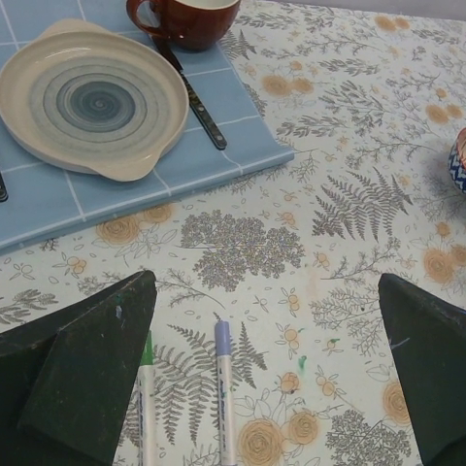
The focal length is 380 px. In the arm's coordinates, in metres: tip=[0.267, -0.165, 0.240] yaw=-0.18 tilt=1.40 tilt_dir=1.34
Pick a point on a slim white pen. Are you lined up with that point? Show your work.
Slim white pen: at (222, 329)
Going straight down, the gripper lands at: (191, 372)
Error right in the picture ≈ 0.023 m
Error up in the picture ≈ 0.039 m
Picture right, in the arm's axes = (cos(yaw), sin(yaw)) = (cos(-0.18), sin(-0.18)) = (0.984, -0.179)
Picture up, in the arm's axes = (-sin(yaw), cos(yaw)) = (0.179, 0.984)
Move = error right × picture right + error up × picture up = 0.023 × (0.984, -0.179) + 0.039 × (0.179, 0.984) = (0.030, 0.034) m
New position = tip + move = (0.267, -0.165) + (0.030, 0.034) = (0.297, -0.131) m
Length of the move = √(0.030² + 0.034²) = 0.045 m
Lined up (within 0.02 m)? 0.045 ≥ 0.02, so no
